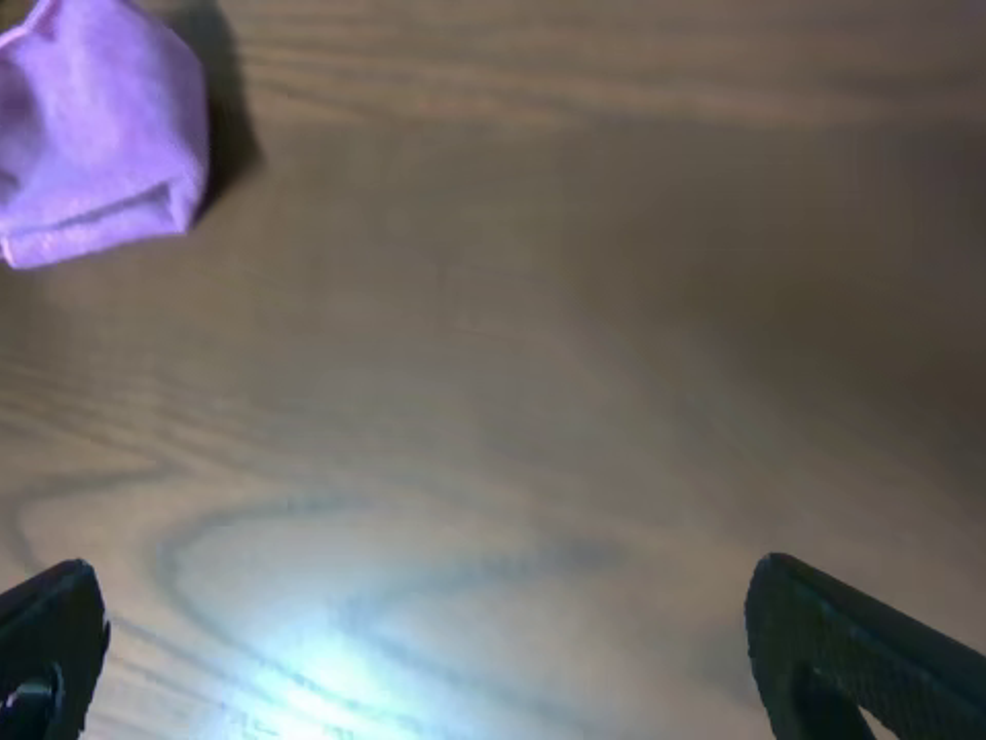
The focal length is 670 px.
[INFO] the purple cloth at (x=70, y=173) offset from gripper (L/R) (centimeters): 16.6 to the left
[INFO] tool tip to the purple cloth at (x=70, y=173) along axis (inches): 10.0
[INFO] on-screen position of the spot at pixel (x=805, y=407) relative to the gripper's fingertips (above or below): above
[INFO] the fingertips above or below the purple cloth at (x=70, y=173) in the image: below
